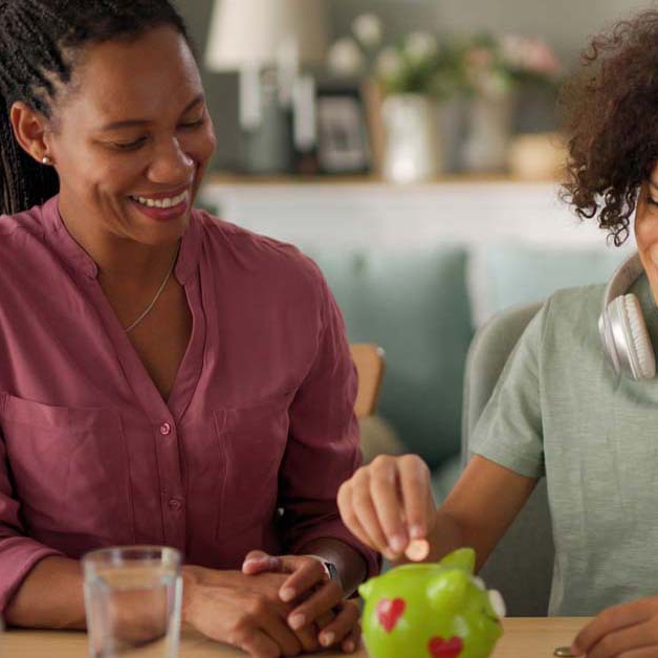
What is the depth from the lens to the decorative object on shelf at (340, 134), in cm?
542.6
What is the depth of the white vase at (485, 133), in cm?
547.7
